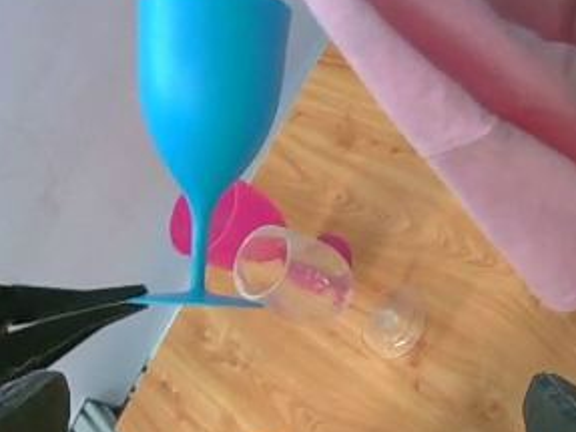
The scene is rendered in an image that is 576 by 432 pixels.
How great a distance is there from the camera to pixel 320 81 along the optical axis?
0.906 metres

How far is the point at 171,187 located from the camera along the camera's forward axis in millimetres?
940

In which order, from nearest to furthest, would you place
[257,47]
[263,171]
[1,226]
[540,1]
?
[540,1], [257,47], [1,226], [263,171]

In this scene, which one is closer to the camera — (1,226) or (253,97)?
(253,97)

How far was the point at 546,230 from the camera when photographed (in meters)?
0.372

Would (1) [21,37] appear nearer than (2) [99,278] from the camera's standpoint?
Yes

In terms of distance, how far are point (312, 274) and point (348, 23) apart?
335 mm

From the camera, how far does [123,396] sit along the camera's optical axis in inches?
39.04

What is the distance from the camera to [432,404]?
2.147ft

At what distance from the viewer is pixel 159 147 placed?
427 mm

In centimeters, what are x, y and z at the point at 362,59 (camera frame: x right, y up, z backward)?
(2.7, 5.5, -28.5)

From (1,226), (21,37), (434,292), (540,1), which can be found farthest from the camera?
(1,226)

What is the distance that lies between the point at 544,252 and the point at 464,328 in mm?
284

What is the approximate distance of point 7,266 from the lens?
2.801 ft

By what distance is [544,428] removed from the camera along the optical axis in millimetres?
133

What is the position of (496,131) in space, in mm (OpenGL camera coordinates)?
(81, 32, -304)

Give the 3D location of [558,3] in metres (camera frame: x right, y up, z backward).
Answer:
(0.136, 0.106, -0.394)

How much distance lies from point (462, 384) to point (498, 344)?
0.150 feet

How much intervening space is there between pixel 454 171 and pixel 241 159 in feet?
0.446

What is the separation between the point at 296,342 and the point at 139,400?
243 mm

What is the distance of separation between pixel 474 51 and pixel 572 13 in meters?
0.136

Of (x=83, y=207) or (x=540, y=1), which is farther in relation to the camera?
(x=83, y=207)

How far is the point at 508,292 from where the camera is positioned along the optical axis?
646 millimetres
